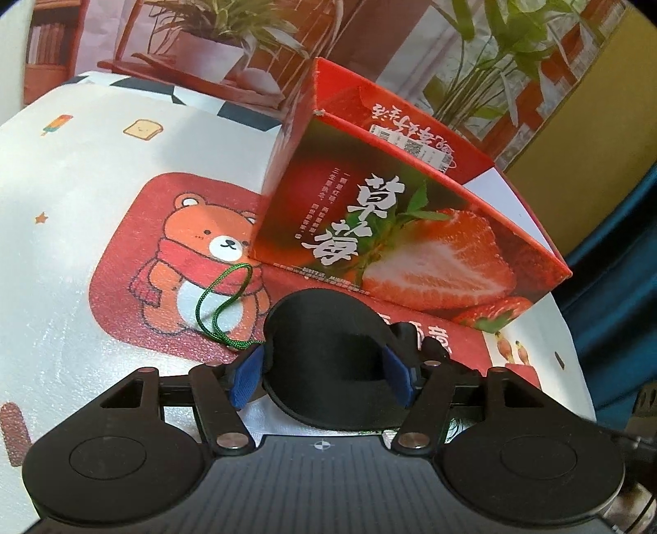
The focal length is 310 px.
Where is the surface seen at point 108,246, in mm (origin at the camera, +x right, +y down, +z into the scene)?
(-155, -22, 182)

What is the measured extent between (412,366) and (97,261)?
0.205 metres

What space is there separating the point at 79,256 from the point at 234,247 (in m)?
0.124

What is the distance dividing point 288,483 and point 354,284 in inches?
8.52

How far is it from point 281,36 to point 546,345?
71.1cm

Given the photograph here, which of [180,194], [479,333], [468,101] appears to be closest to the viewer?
[180,194]

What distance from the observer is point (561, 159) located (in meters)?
0.543

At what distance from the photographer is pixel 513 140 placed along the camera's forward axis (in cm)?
57.7

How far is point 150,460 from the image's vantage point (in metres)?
0.047

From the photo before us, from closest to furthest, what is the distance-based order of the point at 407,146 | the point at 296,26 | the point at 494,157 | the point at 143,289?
1. the point at 143,289
2. the point at 407,146
3. the point at 296,26
4. the point at 494,157

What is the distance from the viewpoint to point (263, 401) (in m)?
0.174

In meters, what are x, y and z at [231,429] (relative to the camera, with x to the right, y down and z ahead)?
(-0.022, 0.036, 0.064)

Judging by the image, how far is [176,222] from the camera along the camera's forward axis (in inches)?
8.89

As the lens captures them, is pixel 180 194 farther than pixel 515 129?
No

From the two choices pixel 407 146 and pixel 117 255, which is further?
pixel 407 146

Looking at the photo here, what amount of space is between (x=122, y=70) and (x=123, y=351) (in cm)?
63.3

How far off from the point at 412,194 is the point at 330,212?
0.056 m

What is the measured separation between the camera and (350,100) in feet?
1.105

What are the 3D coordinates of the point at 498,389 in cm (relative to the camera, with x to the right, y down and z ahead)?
(5.2, 3.4, 7.7)

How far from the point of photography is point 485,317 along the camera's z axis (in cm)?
30.5

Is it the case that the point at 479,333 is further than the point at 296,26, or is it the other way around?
the point at 296,26

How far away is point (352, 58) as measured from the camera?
0.474 m

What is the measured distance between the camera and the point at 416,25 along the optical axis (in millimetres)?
408
